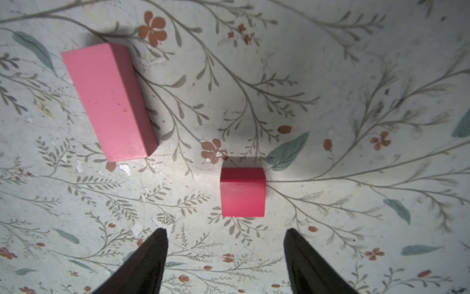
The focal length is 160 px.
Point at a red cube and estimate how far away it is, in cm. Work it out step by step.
Position in the image: (242, 182)
Edge pixels: (220, 192), (265, 192)
Size in pixels = 265 − 220 = 45 px
Actual size ≈ 3.0 cm
Distance = focal length × actual size ÷ size in pixels = 160 × 3.0 ÷ 45 = 10.7 cm
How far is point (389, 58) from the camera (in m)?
0.090
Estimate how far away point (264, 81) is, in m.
0.098
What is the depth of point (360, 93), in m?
0.097
